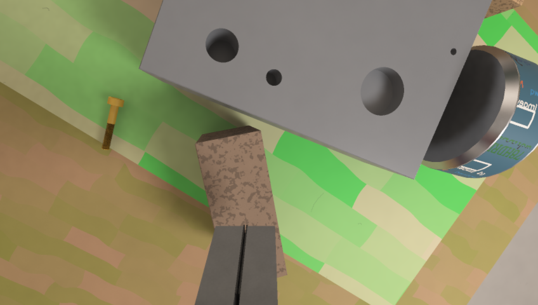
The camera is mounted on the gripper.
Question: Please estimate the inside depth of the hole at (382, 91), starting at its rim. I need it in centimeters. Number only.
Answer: 1

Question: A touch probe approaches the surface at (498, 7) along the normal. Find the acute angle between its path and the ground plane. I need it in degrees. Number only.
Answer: 0

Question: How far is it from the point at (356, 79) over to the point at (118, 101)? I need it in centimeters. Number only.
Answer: 15

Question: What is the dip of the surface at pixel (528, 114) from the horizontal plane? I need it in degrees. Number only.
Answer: 1

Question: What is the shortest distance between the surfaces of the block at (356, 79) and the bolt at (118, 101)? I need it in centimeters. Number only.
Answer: 3

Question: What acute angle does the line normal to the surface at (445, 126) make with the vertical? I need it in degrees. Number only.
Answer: 90

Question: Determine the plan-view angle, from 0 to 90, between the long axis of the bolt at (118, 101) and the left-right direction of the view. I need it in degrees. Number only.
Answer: 74

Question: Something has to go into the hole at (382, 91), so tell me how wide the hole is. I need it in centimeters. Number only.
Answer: 3

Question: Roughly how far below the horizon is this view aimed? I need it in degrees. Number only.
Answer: 77

